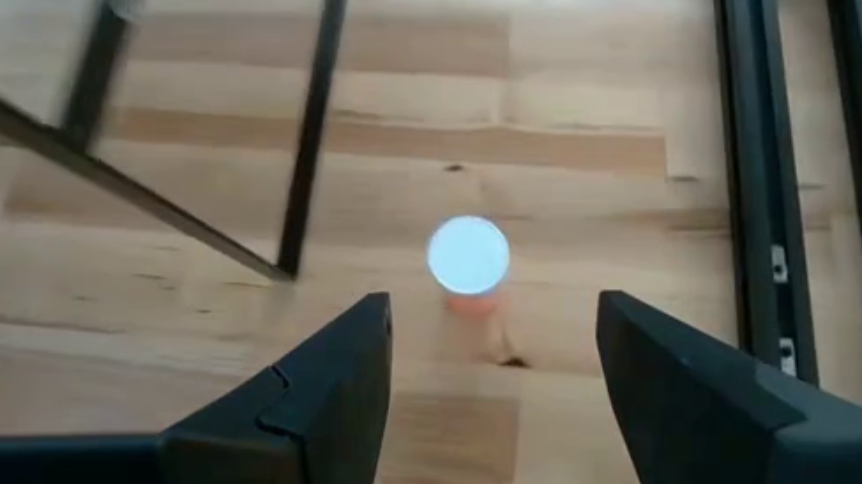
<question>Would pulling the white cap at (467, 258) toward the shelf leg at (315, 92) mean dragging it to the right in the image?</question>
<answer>no</answer>
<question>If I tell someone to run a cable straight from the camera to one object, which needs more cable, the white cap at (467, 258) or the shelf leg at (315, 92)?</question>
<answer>the shelf leg</answer>
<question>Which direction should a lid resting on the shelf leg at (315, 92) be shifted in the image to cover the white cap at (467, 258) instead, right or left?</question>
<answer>right</answer>
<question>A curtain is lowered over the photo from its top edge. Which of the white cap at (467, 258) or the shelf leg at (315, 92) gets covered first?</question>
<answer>the shelf leg</answer>
